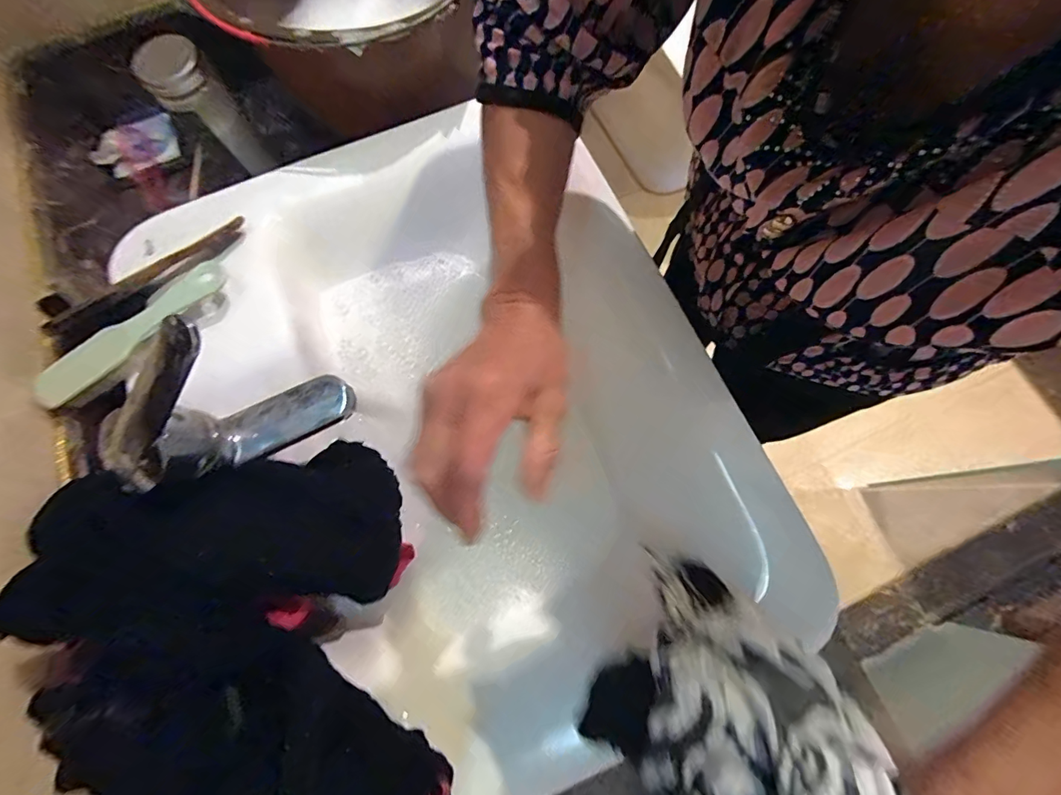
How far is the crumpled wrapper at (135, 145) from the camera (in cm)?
48.6
